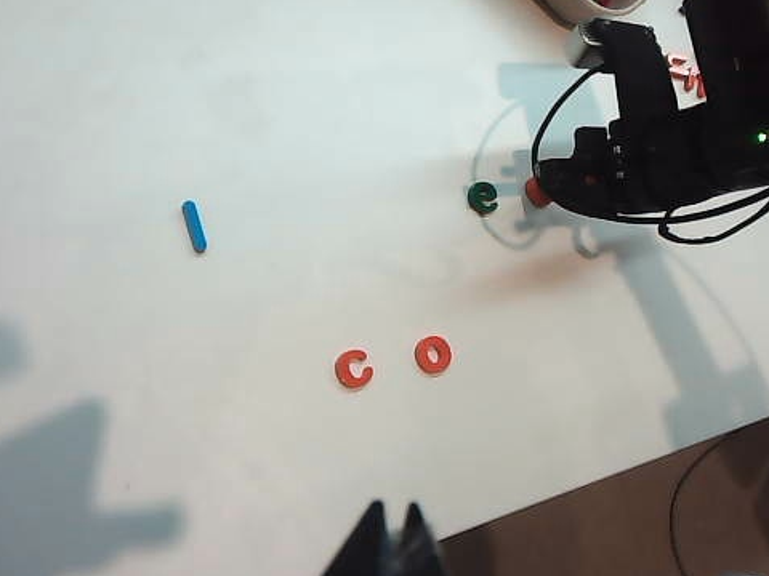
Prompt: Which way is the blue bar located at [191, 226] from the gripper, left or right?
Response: Left

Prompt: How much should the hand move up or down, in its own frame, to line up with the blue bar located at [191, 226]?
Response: Down: 0.125 m

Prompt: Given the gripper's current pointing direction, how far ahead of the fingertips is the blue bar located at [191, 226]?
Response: Around 0.319 m

